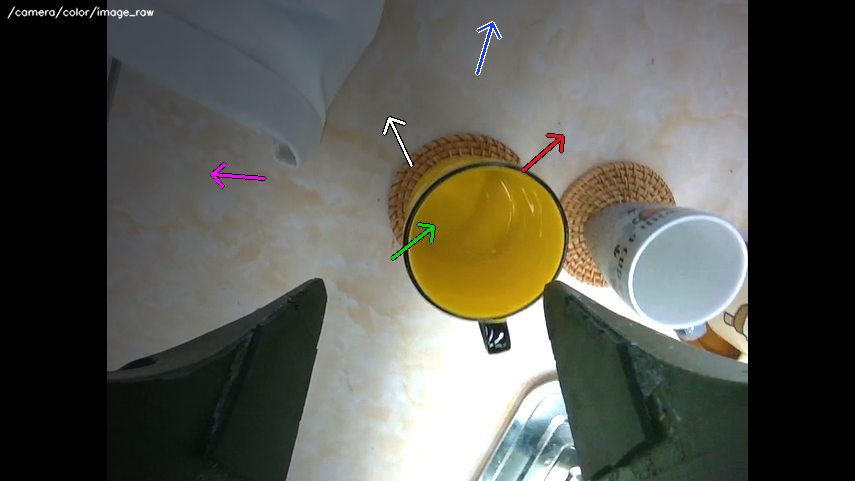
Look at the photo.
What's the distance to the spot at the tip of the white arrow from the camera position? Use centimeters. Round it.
28 cm.
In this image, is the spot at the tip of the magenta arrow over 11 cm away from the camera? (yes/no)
Yes.
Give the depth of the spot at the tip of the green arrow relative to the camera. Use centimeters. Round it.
29 cm.
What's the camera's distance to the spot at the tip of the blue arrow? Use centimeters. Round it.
26 cm.
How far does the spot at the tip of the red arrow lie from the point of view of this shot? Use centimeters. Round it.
29 cm.
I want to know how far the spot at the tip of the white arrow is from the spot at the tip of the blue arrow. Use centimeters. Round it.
9 cm.
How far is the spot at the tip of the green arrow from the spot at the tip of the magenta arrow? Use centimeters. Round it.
16 cm.
